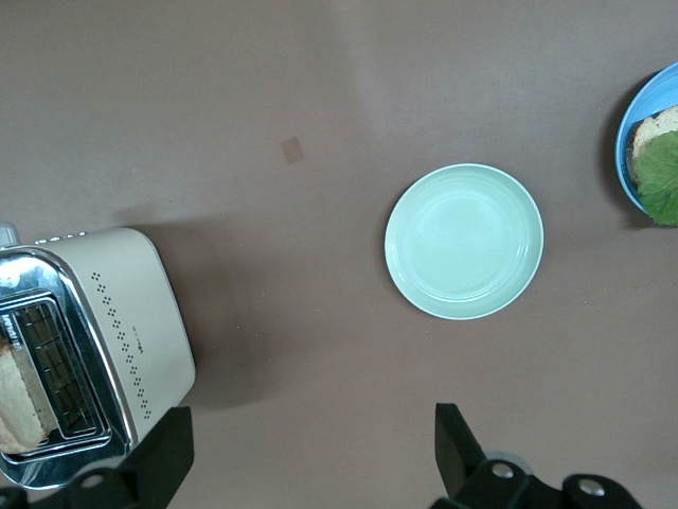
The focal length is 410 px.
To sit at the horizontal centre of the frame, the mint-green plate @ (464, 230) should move left.
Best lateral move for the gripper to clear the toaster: right.
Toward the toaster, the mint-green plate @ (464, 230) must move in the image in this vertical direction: down.
